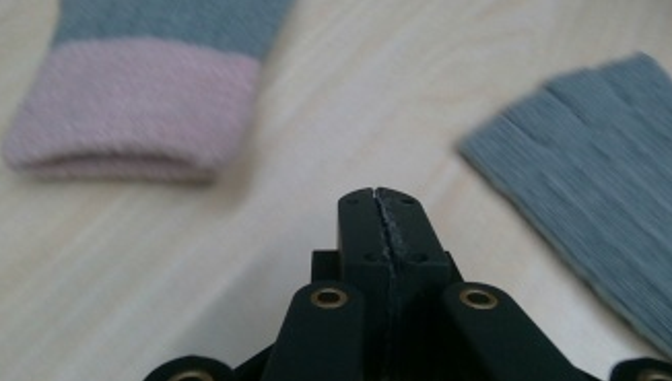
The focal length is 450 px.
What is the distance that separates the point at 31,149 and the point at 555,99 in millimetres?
193

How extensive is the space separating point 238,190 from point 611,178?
0.14 metres

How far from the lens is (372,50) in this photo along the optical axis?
0.633ft

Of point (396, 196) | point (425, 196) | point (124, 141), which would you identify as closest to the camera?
point (396, 196)

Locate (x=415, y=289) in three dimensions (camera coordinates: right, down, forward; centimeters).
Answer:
(1.4, 1.7, 7.9)

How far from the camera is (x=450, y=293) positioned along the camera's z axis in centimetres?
7.4

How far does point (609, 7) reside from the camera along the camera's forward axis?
0.21m

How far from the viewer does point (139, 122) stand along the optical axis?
143 millimetres

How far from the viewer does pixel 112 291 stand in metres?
0.14

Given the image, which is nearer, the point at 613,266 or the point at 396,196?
the point at 396,196

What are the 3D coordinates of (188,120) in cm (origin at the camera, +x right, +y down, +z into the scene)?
(-4.8, -2.3, 14.7)

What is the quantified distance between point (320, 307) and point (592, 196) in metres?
0.13

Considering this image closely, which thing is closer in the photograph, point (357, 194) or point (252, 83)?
point (357, 194)

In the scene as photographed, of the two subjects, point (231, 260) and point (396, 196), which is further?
point (231, 260)

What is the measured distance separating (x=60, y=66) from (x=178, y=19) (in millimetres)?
46

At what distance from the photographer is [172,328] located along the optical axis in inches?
5.44

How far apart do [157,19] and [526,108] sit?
150 millimetres

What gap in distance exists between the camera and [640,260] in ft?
0.50

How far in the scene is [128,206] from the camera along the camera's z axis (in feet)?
0.51

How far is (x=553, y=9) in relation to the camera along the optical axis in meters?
0.21

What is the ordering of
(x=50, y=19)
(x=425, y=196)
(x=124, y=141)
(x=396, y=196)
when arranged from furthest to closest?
1. (x=50, y=19)
2. (x=425, y=196)
3. (x=124, y=141)
4. (x=396, y=196)

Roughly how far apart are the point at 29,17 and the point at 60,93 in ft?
0.23

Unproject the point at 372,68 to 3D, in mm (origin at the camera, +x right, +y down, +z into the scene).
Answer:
(15, -51, 188)
